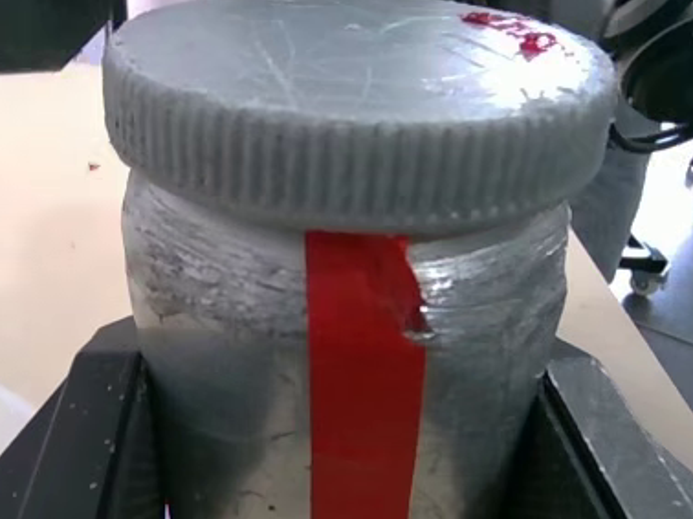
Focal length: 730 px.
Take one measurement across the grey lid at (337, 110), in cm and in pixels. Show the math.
Real size ~ 4.5 cm
Endpoints: (105, 99), (607, 123)
Size in pixels = sqrt((607 - 105)**2 + (123 - 99)**2) = 503 px
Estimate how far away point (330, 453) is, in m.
0.065
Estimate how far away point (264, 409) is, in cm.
6.5
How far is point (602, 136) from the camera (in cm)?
6.4
